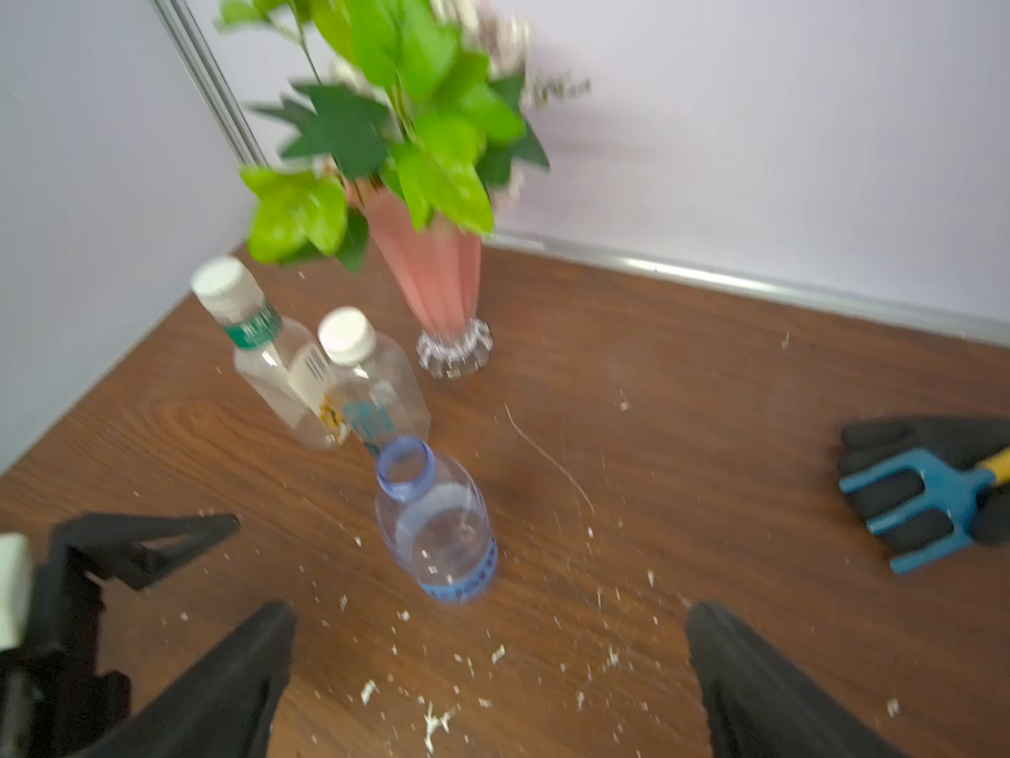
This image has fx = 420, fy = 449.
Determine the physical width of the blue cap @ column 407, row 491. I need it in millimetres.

33

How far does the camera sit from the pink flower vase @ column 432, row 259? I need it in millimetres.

362

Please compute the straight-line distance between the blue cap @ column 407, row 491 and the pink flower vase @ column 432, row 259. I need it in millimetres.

202

